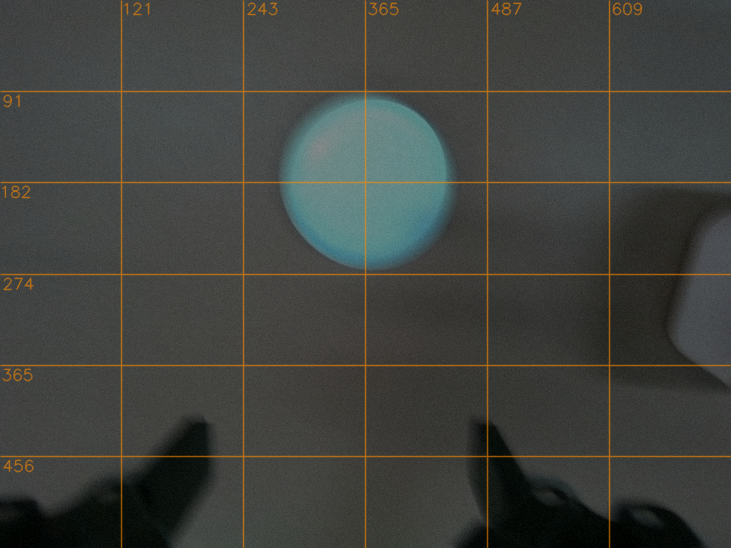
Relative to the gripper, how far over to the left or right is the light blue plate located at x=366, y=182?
Right by 0.6 centimetres.
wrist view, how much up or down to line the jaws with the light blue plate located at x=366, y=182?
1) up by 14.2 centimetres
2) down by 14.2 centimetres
1
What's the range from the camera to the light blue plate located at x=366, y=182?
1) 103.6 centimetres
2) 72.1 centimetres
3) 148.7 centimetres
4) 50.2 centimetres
4
